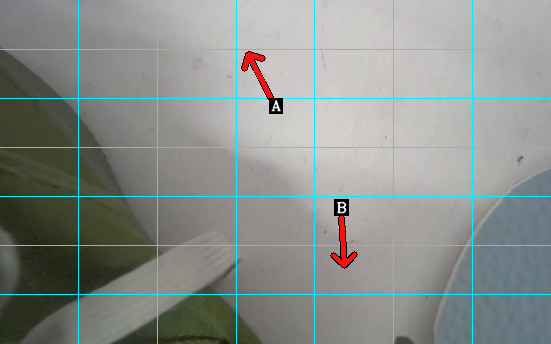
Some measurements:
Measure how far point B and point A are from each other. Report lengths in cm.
9.3
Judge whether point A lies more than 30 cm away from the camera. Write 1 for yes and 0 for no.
0
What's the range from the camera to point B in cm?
11.7
